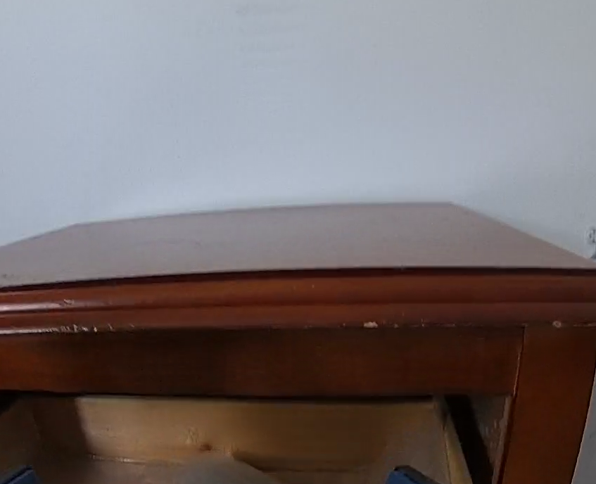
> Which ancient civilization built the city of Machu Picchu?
The Inca
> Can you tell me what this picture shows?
It shows the upper part of a reddish-brown wooden piece of furniture with an open drawer, standing in front of a pale wall, with parts of a gripper at the bottom edge.
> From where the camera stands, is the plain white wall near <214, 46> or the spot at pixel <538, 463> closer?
spot at pixel <538, 463>
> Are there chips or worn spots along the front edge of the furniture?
Yes, the finish is chipped in several places along the front edge.
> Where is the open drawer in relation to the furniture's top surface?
The open drawer is under the furniture's top surface.
